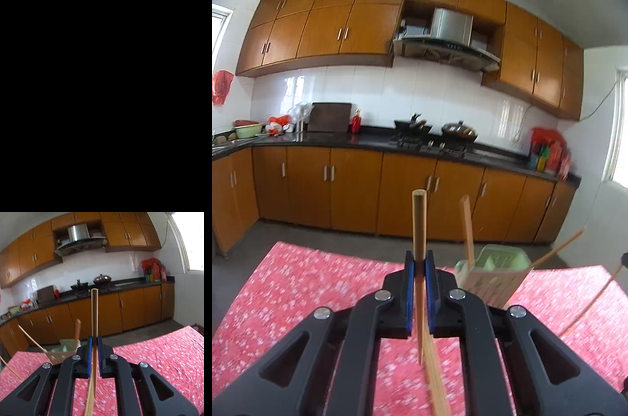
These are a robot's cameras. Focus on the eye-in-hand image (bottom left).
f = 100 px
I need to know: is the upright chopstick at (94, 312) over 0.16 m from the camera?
No.
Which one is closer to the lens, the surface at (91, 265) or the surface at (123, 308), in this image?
The surface at (123, 308).
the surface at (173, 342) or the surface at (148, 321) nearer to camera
The surface at (173, 342).
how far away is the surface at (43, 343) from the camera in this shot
1.56 m.
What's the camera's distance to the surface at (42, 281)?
1.70 m.
